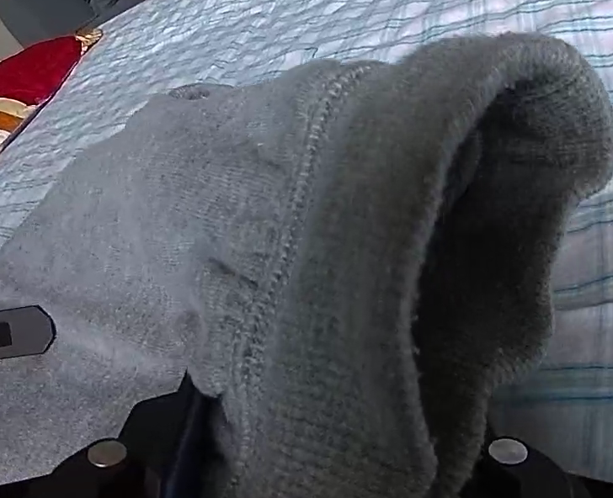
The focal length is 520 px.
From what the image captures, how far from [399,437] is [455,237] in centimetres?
4.0

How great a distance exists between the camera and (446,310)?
90 millimetres

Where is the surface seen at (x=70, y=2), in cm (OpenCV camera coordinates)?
(-73.2, -75.7, 135.3)

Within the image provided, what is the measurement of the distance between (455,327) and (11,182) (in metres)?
0.611

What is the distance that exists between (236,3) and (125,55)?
0.205m

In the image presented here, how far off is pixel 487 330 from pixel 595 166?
0.036 metres

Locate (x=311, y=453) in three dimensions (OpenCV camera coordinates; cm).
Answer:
(0.1, 3.1, 7.5)

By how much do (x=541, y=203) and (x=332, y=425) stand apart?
5.5 cm

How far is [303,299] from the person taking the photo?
3.28 inches

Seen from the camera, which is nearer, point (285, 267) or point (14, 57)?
point (285, 267)

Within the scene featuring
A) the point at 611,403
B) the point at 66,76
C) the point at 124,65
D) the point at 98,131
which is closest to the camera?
the point at 611,403

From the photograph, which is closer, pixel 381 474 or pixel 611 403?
pixel 381 474

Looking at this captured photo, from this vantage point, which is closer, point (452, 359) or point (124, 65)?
point (452, 359)

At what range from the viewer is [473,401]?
80mm

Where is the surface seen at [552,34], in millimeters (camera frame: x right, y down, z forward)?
(136, -117, 245)

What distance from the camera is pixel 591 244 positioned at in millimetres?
148

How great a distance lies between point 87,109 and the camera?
607 mm

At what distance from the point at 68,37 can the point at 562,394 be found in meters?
0.963

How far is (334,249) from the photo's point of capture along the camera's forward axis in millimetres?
81

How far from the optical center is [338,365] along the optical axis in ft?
0.252

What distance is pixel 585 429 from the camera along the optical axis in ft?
0.346

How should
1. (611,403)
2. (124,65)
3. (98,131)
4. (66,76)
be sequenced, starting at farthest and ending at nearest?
(66,76) → (124,65) → (98,131) → (611,403)

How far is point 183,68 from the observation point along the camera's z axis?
524 millimetres
